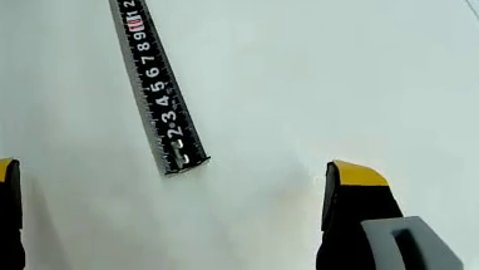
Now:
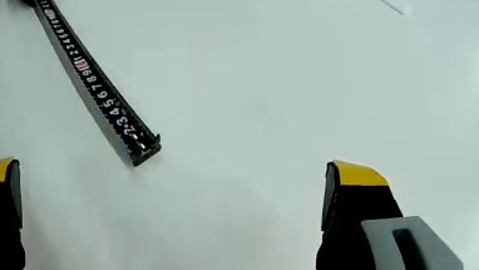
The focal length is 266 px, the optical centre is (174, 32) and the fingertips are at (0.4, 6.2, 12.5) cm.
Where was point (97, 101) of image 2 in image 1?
[143, 79]
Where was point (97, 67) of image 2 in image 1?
[153, 31]
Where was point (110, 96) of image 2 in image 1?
[162, 77]
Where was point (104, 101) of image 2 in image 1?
[153, 82]
